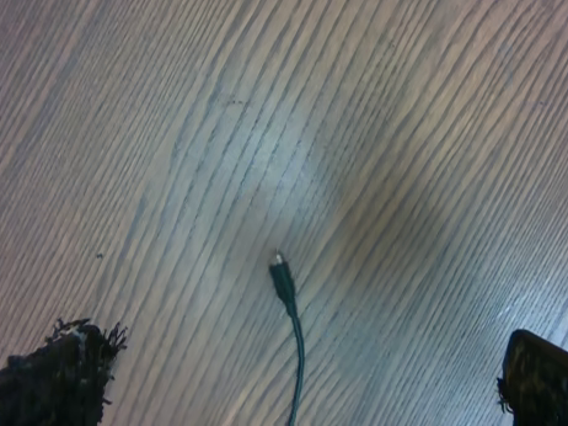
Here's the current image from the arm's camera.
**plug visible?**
Yep.

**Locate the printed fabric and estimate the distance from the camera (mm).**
I'd need a view that shows the printed fabric, and this one doesn't.

